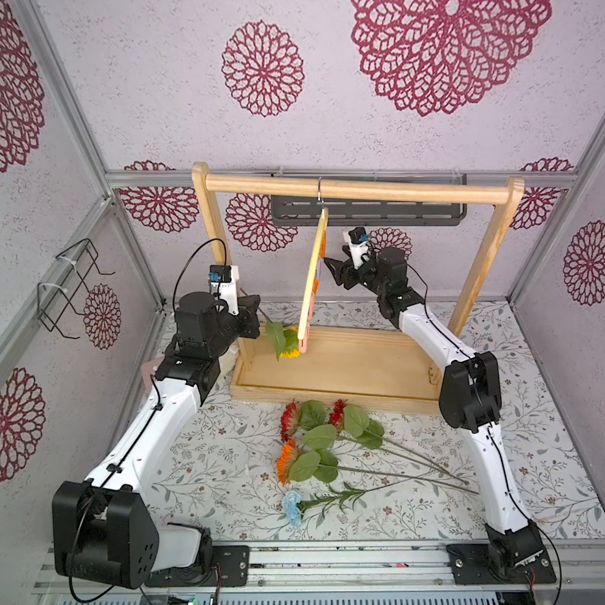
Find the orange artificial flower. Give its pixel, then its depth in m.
(294, 464), 0.819 m
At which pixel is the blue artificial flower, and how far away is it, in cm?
(293, 505), 78.7 cm
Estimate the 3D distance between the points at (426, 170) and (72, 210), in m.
0.848
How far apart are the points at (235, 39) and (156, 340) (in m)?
0.808
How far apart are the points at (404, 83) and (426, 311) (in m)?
0.492
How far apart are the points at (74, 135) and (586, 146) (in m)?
1.192
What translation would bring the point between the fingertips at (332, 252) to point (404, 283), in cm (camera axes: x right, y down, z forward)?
15.4, 9.8, -13.6
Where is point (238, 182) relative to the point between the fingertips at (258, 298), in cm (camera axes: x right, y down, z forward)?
-0.8, -17.9, -16.2
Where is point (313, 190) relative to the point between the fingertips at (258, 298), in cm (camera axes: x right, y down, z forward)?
12.0, -16.1, -17.2
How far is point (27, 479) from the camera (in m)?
0.727
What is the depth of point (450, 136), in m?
0.888
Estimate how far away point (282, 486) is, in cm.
85.9
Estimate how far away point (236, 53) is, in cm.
76.2
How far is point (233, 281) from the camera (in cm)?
68.9
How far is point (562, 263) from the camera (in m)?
1.052
